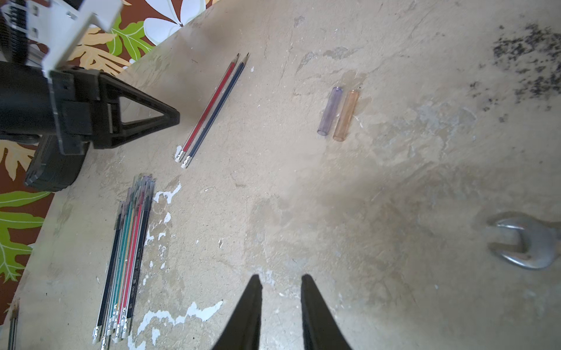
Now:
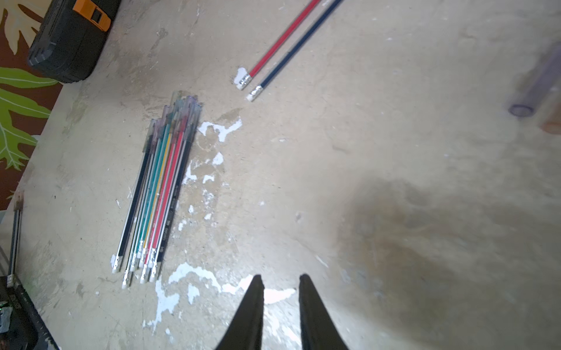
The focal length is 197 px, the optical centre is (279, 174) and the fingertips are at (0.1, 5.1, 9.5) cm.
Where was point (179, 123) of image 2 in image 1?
[139, 198]
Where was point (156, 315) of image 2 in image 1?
out of view
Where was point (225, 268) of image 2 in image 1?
[176, 303]
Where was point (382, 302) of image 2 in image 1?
[273, 287]
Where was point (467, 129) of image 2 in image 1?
[302, 150]
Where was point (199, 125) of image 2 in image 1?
[154, 195]
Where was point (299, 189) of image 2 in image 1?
[219, 222]
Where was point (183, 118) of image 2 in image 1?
[141, 193]
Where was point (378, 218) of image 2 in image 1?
[265, 226]
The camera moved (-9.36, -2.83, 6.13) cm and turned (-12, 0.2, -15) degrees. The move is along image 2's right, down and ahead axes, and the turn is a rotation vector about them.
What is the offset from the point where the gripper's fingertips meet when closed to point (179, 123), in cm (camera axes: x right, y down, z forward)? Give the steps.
In image 1: (139, 198)
Lens distortion: small
With the camera's turn undone = (139, 198) rotated by (12, -0.2, 15) degrees = (140, 119)
Parallax in x = 140 - 179 = -39 px
Pixels from centre = 140 - 279 = -139 px
Depth = (focal length * move right - pixels from centre * move ahead) / parallax = (197 * (-9.36) - (-139) * 6.13) / (-39) = (-1843.92 - (-852.07)) / (-39) = -991.85 / (-39) = 25.4 cm
Right of the camera ~ -12.9 cm
Down from the camera ~ -6.1 cm
Offset = (right, down, depth) - fingertips = (-12.9, -6.1, 25.4) - (0.1, 5.1, 9.5) = (-13.0, -11.2, 15.9) cm
Would closing now pinch that exact spot? no
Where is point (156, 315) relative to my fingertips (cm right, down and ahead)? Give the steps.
In image 1: out of view, so can't triangulate
Estimated depth ~ 20.6 cm
Right of the camera ~ -12.9 cm
Down from the camera ~ 13.8 cm
Offset = (right, down, depth) - fingertips = (-12.9, 13.8, 20.6) - (0.1, 5.1, 9.5) = (-13.0, 8.7, 11.1) cm
Would closing now pinch that exact spot? no
